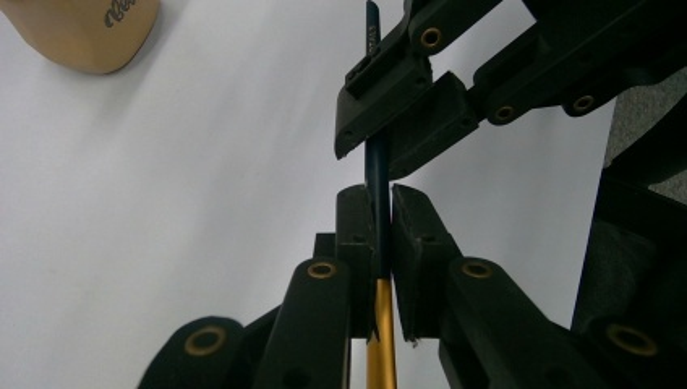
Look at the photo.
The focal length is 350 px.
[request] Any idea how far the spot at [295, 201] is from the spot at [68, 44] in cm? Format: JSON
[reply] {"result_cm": 16.1}
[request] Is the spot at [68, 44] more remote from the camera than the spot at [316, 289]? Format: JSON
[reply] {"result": true}
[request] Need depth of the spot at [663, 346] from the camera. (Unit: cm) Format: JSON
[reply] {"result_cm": 5.5}
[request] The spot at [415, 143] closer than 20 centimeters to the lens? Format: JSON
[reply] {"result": true}
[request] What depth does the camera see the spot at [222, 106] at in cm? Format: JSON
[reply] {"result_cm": 22.8}
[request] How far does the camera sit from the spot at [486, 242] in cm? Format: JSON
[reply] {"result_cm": 20.6}
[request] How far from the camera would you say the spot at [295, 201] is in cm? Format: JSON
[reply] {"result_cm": 21.2}
